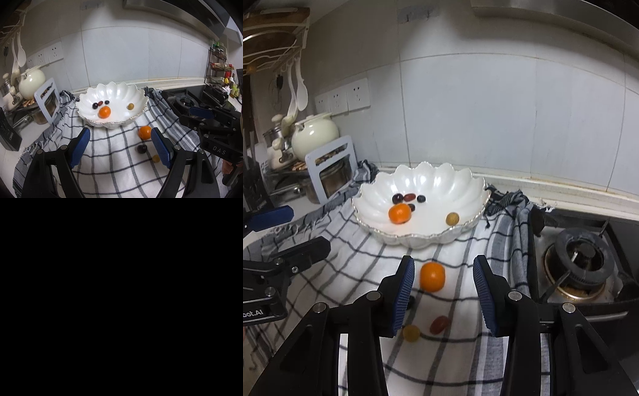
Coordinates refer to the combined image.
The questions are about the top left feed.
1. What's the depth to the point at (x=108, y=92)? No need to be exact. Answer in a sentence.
The range from the camera to the point at (x=108, y=92) is 18 inches.
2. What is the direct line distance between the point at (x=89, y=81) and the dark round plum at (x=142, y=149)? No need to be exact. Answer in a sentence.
As the crow flies, the point at (x=89, y=81) to the dark round plum at (x=142, y=149) is 16 inches.
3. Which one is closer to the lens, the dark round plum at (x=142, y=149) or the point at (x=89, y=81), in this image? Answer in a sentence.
In the comparison between the dark round plum at (x=142, y=149) and the point at (x=89, y=81), the closer to the camera is the dark round plum at (x=142, y=149).
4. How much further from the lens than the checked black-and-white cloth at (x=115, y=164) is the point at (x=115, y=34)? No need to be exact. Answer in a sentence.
The point at (x=115, y=34) sits deeper in the scene than the checked black-and-white cloth at (x=115, y=164), by 6 inches.
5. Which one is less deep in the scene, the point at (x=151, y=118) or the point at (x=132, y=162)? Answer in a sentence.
Between the point at (x=151, y=118) and the point at (x=132, y=162), the lens is nearest to the point at (x=132, y=162).
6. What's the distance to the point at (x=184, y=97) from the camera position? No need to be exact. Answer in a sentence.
The photo places the point at (x=184, y=97) at a depth of 15 inches.
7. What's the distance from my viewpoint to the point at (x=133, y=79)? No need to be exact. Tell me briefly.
The point at (x=133, y=79) is at a depth of 20 inches.
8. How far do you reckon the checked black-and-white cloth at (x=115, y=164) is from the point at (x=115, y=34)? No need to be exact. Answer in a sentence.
The point at (x=115, y=34) lies at a distance from the checked black-and-white cloth at (x=115, y=164) of about 20 inches.
